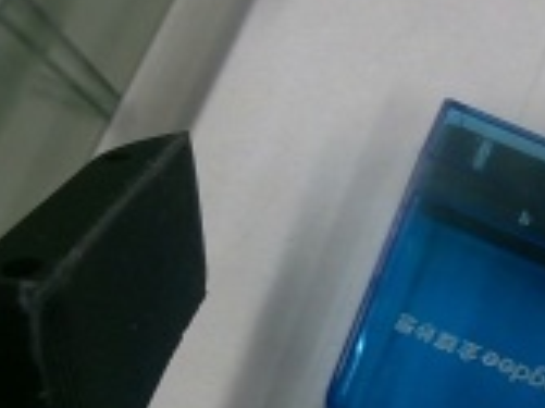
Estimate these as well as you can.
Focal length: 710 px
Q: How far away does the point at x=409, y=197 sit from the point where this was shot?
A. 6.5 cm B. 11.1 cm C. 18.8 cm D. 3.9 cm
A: B
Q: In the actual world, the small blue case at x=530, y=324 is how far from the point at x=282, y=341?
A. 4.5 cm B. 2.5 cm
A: A
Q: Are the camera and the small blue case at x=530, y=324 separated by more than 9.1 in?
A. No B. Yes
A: A
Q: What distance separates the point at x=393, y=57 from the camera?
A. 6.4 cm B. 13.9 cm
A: B
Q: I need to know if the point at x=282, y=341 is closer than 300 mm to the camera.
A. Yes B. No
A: A
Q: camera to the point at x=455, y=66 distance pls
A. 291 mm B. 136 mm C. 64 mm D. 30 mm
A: B
